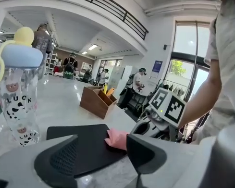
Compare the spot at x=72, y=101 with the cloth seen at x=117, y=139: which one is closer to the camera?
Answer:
The cloth seen at x=117, y=139, by the look of it.
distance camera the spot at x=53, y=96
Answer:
It's roughly 32.1 cm from the lens.
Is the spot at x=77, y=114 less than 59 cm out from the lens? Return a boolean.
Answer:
True
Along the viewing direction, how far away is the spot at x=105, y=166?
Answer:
Close to 13.0 cm.
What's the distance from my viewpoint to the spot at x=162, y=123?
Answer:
Roughly 16.2 cm.
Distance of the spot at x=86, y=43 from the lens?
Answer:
343.5 cm from the camera.
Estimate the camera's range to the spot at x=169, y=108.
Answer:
Depth: 15.2 cm.
